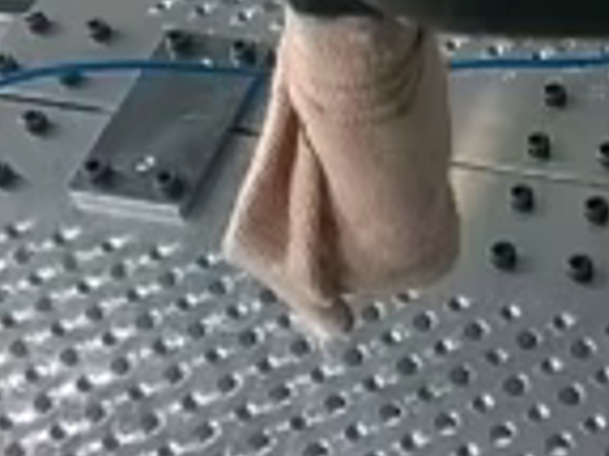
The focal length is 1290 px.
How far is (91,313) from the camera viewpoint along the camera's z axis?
1.674 ft

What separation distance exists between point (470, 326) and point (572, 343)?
0.127ft

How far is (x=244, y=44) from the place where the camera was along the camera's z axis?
1.923ft

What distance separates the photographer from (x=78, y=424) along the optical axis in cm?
47.8

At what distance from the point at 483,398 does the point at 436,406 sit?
17 mm

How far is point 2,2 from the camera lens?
0.704 m

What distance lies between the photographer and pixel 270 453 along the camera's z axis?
17.88 inches

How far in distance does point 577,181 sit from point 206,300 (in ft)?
0.495

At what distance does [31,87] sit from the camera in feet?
1.954

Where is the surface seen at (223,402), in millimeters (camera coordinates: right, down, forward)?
(-27, 61, 471)

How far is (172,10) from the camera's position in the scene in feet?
2.026

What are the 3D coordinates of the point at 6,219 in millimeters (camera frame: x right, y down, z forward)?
(-116, -4, 547)

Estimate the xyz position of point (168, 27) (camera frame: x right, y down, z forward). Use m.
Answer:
(-0.061, -0.092, 0.610)

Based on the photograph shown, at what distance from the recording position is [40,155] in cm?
56.9

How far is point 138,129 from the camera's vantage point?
562mm
